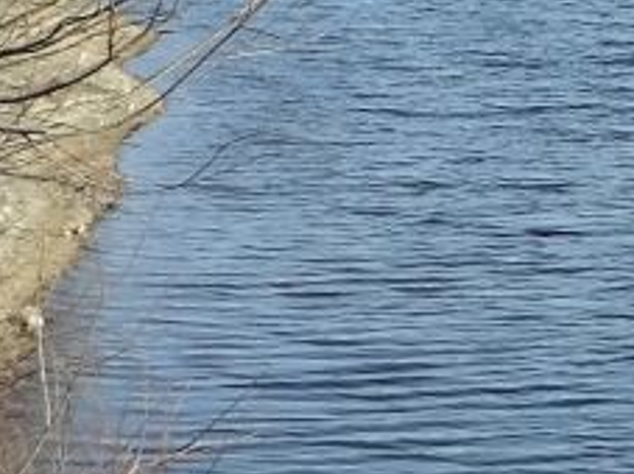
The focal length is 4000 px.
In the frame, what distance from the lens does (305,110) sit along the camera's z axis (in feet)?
107

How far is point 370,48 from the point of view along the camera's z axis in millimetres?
36504

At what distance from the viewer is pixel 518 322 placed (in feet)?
76.7

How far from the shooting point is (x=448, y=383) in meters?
21.7

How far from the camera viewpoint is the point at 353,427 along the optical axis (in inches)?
814

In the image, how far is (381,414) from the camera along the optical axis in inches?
825

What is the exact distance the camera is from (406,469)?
19696 mm

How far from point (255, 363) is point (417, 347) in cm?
97

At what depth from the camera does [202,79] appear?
117ft

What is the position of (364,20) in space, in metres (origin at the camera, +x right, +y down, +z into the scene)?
(0.47, -2.07, 38.79)

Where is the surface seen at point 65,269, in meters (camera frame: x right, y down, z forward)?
(-1.53, 0.20, 25.66)

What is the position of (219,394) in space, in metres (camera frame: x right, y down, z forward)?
(-0.49, 0.83, 21.47)

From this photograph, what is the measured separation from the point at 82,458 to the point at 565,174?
11.4m

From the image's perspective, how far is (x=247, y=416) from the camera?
20.9 metres
